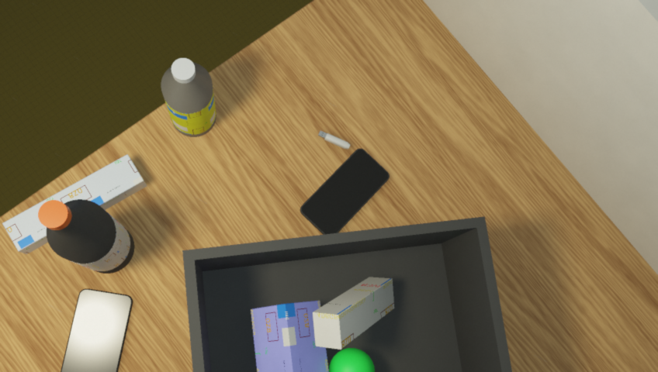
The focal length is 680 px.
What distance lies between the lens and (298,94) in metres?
1.09

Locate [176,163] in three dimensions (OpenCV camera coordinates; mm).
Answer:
(-235, -34, 1042)

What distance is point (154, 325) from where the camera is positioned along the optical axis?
3.242 ft

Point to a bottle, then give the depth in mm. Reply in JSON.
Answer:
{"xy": [189, 98], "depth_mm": 907}

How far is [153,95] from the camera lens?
1.93 meters

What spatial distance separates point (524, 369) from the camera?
1042 millimetres

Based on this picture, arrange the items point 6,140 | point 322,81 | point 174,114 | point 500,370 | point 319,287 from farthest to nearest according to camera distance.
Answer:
point 6,140, point 322,81, point 319,287, point 174,114, point 500,370

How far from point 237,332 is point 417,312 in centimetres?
27.5

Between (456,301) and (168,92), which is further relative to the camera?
(456,301)

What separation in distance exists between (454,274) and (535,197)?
20.8 centimetres

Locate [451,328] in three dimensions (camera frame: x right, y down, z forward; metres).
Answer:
(0.188, 0.220, 1.038)

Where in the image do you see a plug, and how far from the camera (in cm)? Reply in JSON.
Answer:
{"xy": [334, 140], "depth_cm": 106.8}

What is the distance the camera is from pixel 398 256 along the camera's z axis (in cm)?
105.2

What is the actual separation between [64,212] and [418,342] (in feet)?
1.84

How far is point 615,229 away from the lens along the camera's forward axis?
1109 mm

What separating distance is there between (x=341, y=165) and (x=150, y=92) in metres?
1.04

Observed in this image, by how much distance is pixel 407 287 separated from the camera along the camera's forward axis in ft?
3.42

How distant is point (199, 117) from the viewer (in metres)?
0.97

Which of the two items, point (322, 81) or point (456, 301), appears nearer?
point (456, 301)

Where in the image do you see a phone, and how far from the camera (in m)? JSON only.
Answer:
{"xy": [344, 192], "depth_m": 1.057}

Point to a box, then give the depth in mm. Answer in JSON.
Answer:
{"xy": [352, 312], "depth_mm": 894}
